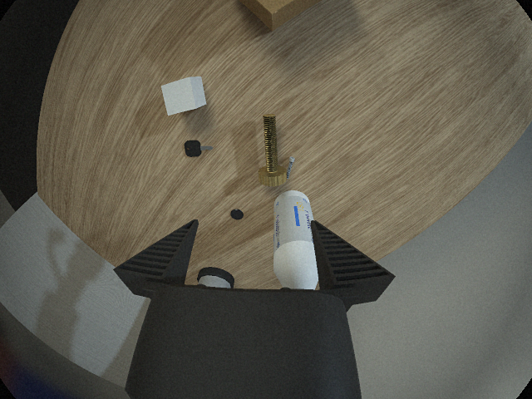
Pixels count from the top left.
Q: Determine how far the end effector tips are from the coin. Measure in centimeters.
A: About 19.9 cm
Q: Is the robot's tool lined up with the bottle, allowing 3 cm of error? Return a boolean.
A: False
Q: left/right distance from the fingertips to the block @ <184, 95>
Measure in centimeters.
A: 8.5 cm left
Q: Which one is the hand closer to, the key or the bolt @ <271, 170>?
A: The bolt
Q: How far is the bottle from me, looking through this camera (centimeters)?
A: About 21.6 cm
